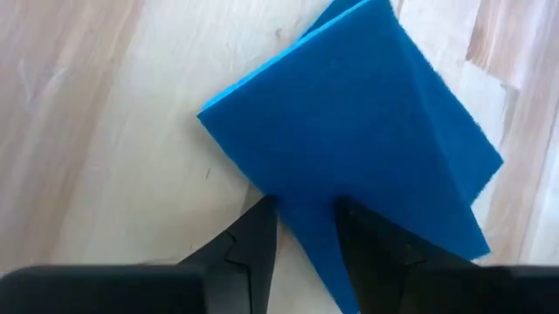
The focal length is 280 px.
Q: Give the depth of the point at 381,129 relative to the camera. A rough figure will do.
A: Depth: 9 cm.
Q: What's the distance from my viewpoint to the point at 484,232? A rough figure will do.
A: Roughly 13 cm from the viewpoint.
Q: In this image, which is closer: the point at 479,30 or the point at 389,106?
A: Pretty sure it's the point at 389,106.
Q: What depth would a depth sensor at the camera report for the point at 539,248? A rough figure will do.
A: I'd estimate 14 cm.
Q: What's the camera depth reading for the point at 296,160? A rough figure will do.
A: I'd estimate 9 cm.
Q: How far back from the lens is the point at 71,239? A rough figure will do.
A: Looks like 9 cm.
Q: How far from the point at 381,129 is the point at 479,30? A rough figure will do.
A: Straight line: 7 cm.
